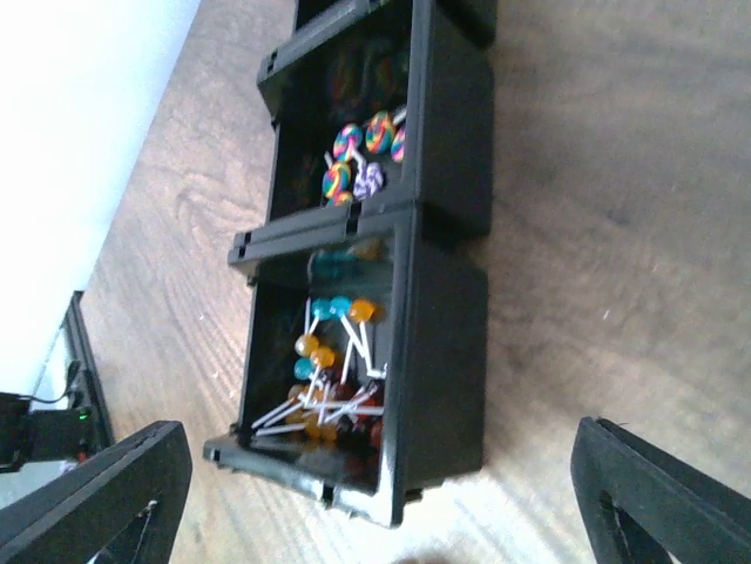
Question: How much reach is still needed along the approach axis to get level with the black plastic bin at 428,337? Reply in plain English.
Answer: Roughly 92mm.

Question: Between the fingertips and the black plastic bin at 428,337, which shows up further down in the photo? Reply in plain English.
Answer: The fingertips are further down in the photo.

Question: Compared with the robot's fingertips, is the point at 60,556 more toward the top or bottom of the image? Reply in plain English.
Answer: The point at 60,556 is closer to the bottom edge than the robot's fingertips.

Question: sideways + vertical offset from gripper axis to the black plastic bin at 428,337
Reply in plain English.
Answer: Move the gripper 20mm to the right and 31mm down.

